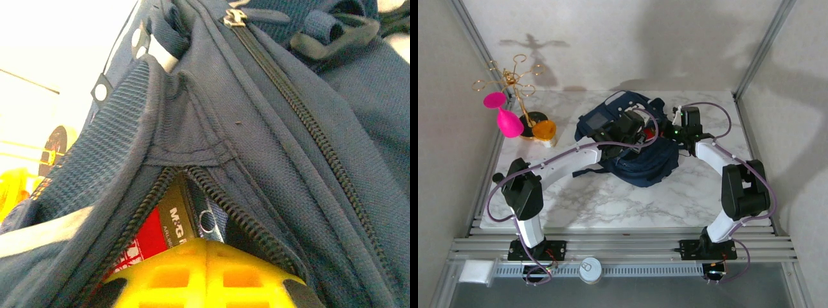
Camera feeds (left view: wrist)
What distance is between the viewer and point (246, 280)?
0.235ft

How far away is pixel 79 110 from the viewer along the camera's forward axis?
0.575 metres

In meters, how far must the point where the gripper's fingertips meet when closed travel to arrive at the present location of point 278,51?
0.092

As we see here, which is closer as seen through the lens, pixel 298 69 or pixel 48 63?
pixel 298 69

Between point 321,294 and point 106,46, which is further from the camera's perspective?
point 106,46

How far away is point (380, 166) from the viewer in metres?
0.099

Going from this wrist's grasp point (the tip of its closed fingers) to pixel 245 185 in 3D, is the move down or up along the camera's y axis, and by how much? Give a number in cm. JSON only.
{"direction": "up", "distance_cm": 2.6}

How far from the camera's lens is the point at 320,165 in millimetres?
91

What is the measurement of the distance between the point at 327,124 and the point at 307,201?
36mm

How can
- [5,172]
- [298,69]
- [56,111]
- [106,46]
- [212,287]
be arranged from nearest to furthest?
[212,287] → [298,69] → [5,172] → [106,46] → [56,111]

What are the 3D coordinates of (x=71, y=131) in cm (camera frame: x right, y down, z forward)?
(-29.2, -5.4, 54.8)

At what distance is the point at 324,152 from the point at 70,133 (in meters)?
0.563

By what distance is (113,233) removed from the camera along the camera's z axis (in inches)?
2.57

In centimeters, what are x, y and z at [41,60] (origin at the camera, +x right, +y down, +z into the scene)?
(-39.4, -23.1, 60.2)

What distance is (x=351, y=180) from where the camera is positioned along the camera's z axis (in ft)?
0.303

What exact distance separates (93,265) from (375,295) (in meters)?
0.080

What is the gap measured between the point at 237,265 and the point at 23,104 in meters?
0.828

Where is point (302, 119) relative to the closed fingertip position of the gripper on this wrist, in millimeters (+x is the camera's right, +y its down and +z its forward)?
(37, -50, 4)

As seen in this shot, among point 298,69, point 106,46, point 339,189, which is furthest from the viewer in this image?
point 106,46

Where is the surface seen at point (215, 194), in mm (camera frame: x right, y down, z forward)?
(3, 12, 76)

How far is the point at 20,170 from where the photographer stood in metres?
0.416

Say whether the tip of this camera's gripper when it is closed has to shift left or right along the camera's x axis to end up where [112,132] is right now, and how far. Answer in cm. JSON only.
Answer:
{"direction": "left", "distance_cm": 3.1}

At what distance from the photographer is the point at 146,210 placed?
71 millimetres

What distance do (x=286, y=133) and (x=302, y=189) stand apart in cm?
2.0

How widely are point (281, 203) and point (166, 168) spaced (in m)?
0.039

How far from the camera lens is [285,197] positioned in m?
0.082

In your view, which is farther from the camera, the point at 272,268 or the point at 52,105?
the point at 52,105
